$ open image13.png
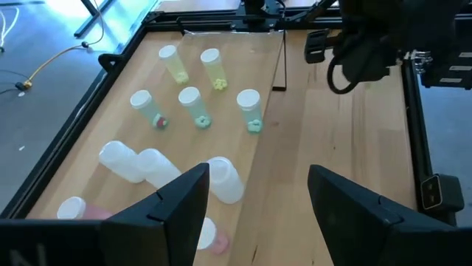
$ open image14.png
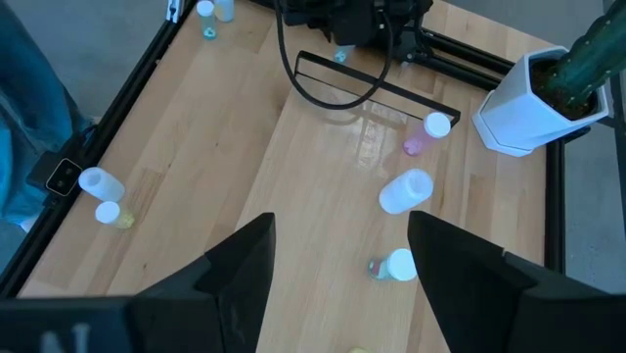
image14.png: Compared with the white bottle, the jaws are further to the left in the image.
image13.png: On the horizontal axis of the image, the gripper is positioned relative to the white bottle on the right.
